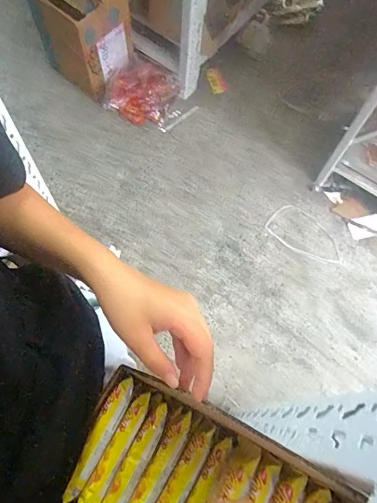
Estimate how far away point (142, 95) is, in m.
1.547
